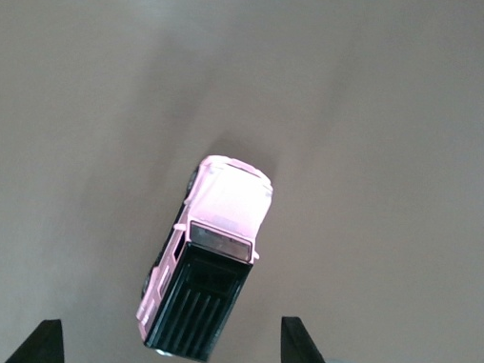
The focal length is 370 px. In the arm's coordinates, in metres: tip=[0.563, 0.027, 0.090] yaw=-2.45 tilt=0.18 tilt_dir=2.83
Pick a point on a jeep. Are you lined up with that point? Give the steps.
Jeep: pixel (209, 257)
Going straight down, the gripper lands at: (170, 264)
Error right in the picture ≈ 0.023 m
Error up in the picture ≈ 0.006 m
Picture right, in the arm's axes = (cos(yaw), sin(yaw)) = (cos(-2.45), sin(-2.45)) = (-0.770, -0.638)
Picture up, in the arm's axes = (-sin(yaw), cos(yaw)) = (0.638, -0.770)
Move = error right * picture right + error up * picture up = 0.023 * (-0.770, -0.638) + 0.006 * (0.638, -0.770) = (-0.014, -0.019) m
Goal = tip + move = (0.563, 0.027) + (-0.014, -0.019) = (0.549, 0.008) m
Distance to move = sqrt((-0.014)^2 + (-0.019)^2) = 0.024 m
Lined up (within 0.02 m)? 0.024 >= 0.02, so no
